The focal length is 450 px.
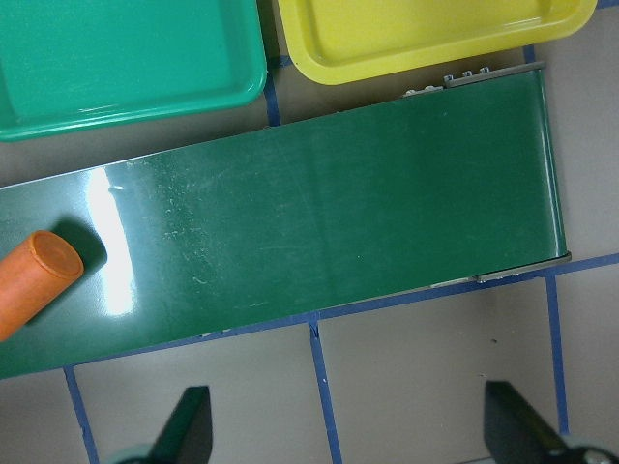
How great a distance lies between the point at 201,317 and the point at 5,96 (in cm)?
26.1

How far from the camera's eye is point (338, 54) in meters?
0.40

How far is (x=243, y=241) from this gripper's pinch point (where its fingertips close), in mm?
210

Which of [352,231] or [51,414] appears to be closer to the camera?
[352,231]

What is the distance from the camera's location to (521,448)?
0.389 feet

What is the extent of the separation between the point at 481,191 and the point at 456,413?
0.24 m

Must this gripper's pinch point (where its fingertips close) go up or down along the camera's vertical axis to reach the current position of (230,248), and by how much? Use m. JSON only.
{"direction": "up", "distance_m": 0.044}

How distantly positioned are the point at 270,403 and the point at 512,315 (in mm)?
255

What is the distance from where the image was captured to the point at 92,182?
34.5 centimetres

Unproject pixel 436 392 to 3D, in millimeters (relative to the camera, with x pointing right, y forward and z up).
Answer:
(126, 454, -162)

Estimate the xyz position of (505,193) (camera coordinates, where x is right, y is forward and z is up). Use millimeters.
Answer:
(152, 353, 30)

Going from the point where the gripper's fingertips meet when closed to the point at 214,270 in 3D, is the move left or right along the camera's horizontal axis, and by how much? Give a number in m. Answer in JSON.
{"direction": "left", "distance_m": 0.089}

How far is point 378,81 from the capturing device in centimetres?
40.4

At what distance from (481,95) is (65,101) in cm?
35.1

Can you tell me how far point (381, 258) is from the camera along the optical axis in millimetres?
358

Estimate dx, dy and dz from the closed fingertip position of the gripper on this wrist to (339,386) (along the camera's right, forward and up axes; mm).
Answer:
(17, 289, -96)

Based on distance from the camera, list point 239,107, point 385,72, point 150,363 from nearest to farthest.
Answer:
point 385,72, point 239,107, point 150,363

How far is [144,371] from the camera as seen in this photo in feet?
1.44

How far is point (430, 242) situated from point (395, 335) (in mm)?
128

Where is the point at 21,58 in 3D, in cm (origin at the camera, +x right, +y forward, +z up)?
(-25.3, 39.0, 15.2)

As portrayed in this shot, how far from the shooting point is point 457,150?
1.140 feet

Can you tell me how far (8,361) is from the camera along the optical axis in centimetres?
36.5

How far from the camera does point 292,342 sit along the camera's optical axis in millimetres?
440

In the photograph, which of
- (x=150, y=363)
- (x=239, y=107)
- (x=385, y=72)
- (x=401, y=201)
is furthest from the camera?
(x=150, y=363)

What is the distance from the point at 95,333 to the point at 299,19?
0.30m

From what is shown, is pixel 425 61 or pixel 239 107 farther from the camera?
pixel 239 107

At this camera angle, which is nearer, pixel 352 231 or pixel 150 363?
pixel 352 231
